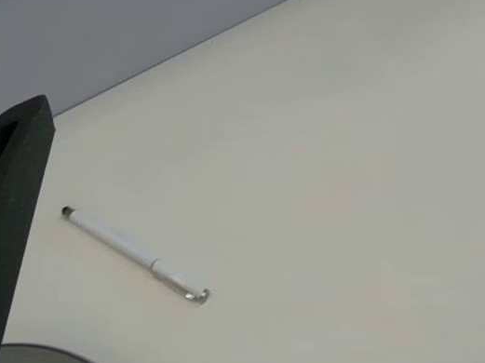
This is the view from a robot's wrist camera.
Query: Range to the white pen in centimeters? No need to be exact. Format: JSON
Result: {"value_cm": 47}
